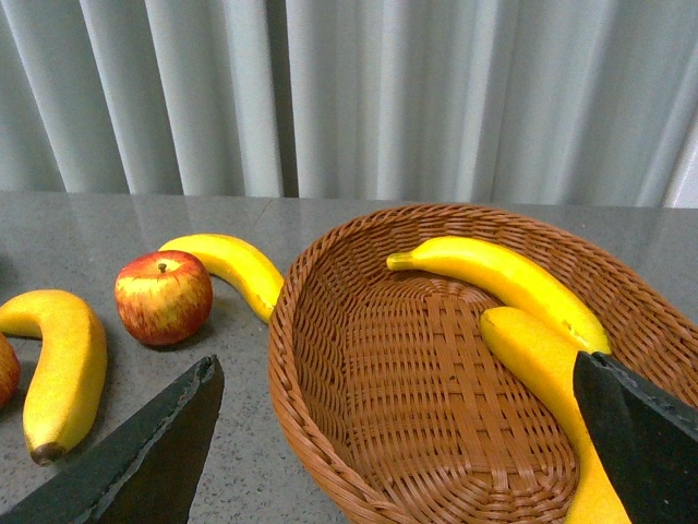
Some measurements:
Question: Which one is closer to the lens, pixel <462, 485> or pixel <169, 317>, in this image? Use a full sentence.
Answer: Of the two, pixel <462, 485> and pixel <169, 317>, the one nearest the camera is pixel <462, 485>.

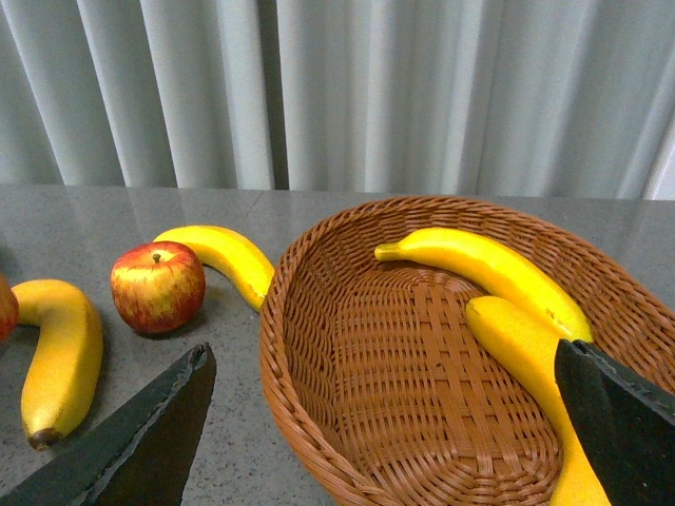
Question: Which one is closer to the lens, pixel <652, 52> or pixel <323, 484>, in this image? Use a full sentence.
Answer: Of the two, pixel <652, 52> and pixel <323, 484>, the one nearest the camera is pixel <323, 484>.

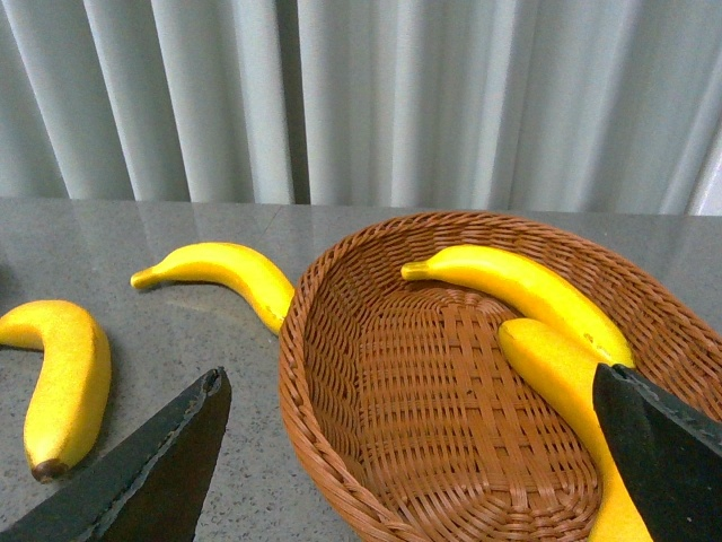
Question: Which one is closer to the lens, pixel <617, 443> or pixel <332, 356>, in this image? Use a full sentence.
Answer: Of the two, pixel <617, 443> and pixel <332, 356>, the one nearest the camera is pixel <617, 443>.

